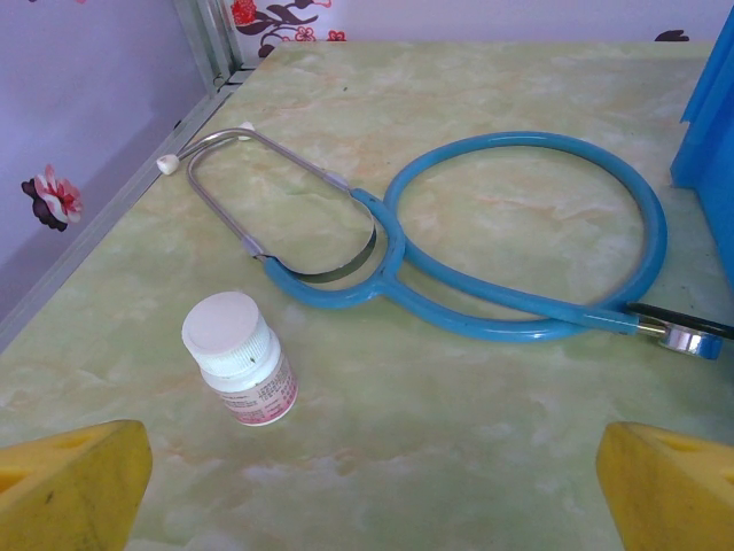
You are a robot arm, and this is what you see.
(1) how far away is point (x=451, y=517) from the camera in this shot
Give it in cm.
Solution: About 14.6 cm.
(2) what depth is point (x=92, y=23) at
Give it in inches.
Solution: About 12.7 in.
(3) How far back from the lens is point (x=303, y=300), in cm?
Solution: About 20.6 cm.
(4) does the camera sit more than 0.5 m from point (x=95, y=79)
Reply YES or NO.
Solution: NO.
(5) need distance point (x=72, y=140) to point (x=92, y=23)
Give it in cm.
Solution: About 8.7 cm.
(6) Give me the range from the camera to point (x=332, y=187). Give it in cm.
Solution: About 27.0 cm.
